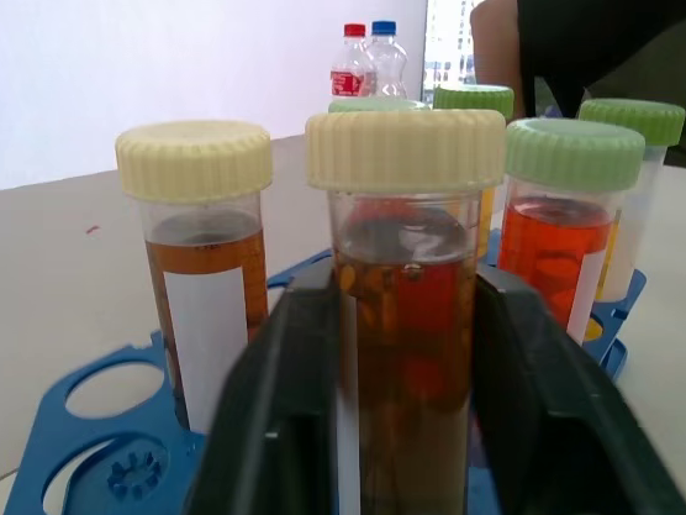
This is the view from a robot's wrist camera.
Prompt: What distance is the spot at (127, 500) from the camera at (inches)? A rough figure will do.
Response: Approx. 5 in

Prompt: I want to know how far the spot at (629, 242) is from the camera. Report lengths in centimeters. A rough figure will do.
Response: Approx. 18 cm

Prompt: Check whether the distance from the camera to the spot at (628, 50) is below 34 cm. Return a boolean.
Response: False

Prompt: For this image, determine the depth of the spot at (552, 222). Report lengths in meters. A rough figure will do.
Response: Approx. 0.12 m

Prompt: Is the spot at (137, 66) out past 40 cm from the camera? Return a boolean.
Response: True

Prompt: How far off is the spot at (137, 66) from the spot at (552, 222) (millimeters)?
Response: Approx. 827 mm

